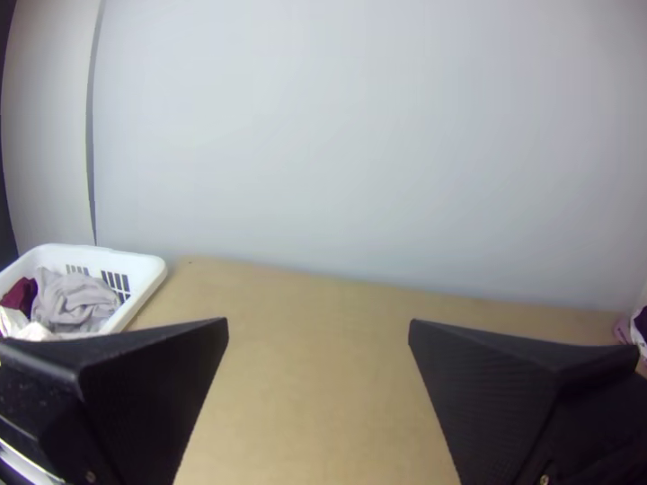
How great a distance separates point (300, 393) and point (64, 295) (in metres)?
0.524

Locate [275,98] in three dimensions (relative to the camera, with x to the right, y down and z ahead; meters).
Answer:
(-0.095, -0.291, 0.573)

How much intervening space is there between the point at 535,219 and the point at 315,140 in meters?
0.547

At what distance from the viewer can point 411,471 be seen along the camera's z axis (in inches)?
9.58

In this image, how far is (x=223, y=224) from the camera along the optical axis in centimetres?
68.5

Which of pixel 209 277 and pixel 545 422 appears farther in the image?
pixel 209 277

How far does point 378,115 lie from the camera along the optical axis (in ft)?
1.874

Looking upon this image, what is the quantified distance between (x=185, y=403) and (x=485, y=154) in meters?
0.678

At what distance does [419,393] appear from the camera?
0.348 metres

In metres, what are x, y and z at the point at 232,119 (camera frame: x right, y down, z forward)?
(-0.189, -0.258, 0.594)

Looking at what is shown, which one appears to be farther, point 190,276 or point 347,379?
point 190,276

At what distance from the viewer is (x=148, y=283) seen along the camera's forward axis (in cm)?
43.1

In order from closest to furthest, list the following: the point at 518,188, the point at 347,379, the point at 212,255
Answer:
the point at 347,379, the point at 518,188, the point at 212,255

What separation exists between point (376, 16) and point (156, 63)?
1.605 feet

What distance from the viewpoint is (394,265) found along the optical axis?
0.695m

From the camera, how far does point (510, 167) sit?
0.583 m

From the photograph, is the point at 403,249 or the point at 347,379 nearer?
the point at 347,379

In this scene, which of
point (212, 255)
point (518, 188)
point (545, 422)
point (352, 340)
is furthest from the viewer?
point (212, 255)

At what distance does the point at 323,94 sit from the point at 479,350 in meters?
0.592

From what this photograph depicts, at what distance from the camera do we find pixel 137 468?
4.6 cm

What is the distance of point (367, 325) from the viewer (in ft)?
1.538

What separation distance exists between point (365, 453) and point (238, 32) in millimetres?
732

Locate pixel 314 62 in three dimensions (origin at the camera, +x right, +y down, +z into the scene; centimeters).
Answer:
(-1.7, -35.6, 53.9)
